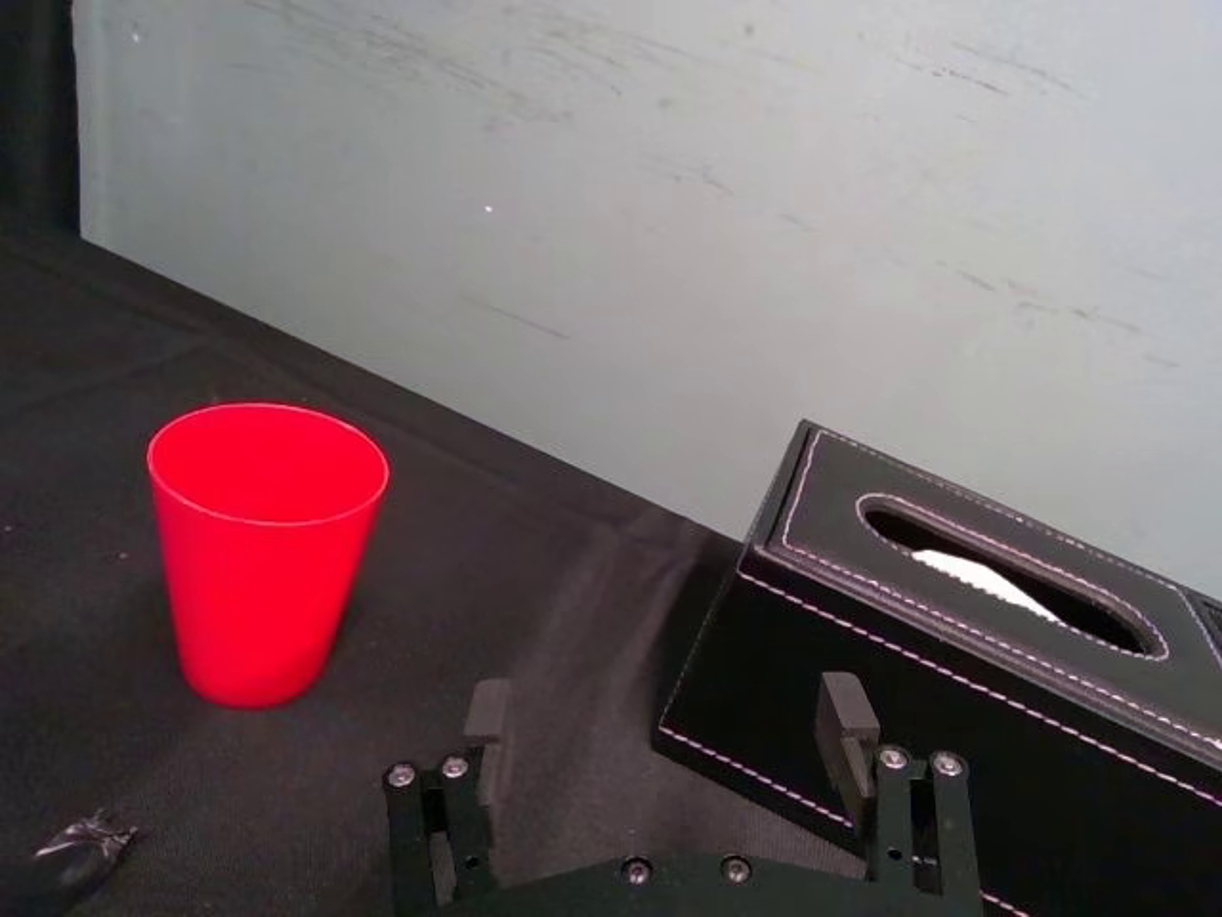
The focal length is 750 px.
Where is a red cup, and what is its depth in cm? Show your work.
Pixel: (270, 491)
Edge pixels: (258, 403), (304, 687)
Span in the image = √((304 - 258)² + (687 - 403)²) = 288 px
Real span ≈ 9.3 cm
Depth = focal length × real span / span in the image = 750 × 9.3 / 288 = 24.2 cm
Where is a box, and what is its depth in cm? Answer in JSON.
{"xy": [1079, 707], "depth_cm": 21.5}
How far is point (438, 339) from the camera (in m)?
0.759
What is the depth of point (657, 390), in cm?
70.9
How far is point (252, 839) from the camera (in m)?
0.205
